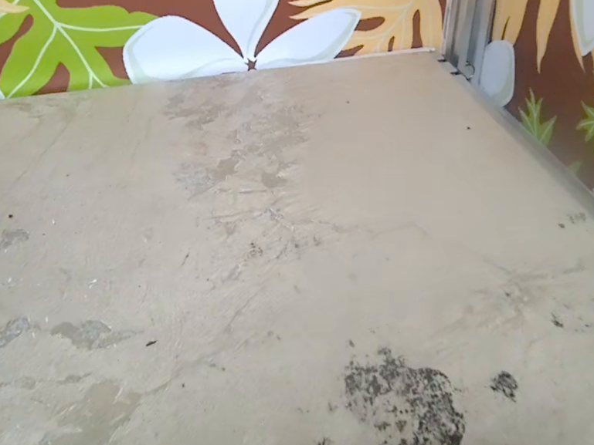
Depth of the spot at (139, 433) from the viewer? Around 221 mm
Who is nearer to the camera, the spot at (47, 319) or the spot at (470, 217)? The spot at (47, 319)
What's the range from the camera to the spot at (521, 17)? Around 449 mm
Where along the depth axis is the spot at (287, 214), counting from the camera? Around 320 mm
If you measured straight from the spot at (287, 214) to the spot at (47, 319) with a ruler, what would you get? Around 137 mm
